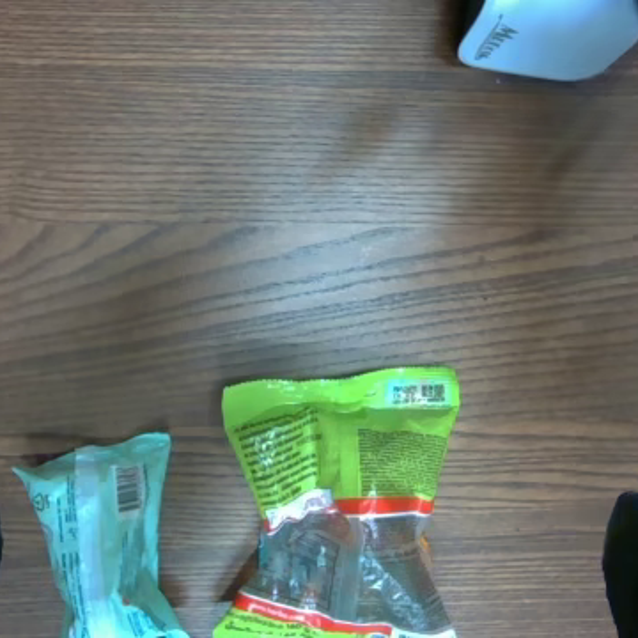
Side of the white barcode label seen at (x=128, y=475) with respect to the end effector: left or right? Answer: left
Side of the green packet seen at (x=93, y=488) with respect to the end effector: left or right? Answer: left
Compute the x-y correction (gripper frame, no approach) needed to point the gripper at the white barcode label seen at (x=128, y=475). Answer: 91 millimetres left, 145 millimetres down
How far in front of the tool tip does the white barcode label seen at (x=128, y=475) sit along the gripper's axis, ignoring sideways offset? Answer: around 176 millimetres
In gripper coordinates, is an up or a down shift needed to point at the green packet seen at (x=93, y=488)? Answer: down
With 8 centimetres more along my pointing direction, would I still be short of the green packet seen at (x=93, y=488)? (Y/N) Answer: Y
